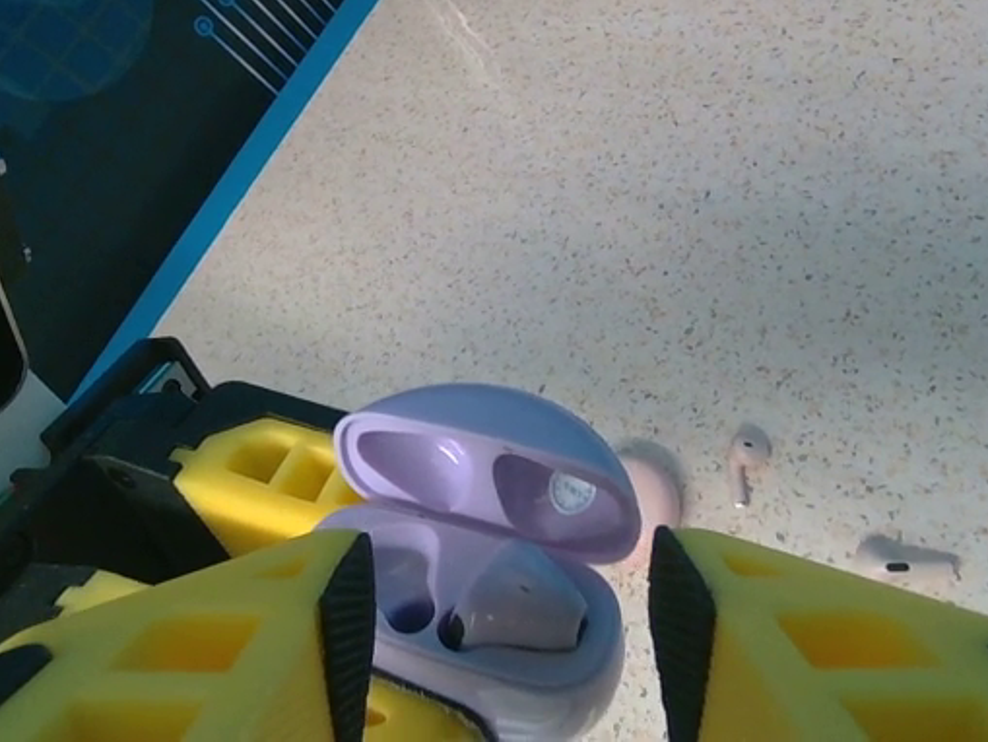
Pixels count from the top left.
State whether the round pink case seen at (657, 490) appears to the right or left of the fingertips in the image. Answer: right
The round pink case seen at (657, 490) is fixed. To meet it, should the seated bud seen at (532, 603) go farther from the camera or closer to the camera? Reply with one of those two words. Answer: farther
